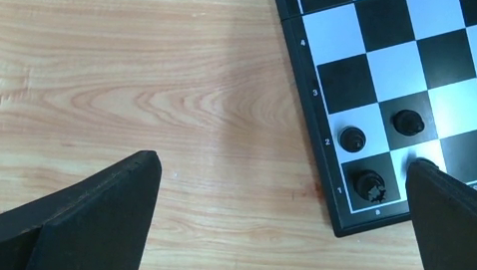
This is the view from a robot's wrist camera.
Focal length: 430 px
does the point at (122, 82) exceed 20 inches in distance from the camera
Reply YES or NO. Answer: NO
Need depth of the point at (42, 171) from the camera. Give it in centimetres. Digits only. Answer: 30.5
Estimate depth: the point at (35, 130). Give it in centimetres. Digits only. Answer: 30.2
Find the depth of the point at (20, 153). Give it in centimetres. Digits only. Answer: 30.5
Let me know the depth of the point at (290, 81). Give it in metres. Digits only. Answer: 0.280
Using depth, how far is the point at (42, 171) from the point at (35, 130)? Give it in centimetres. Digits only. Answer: 2.9
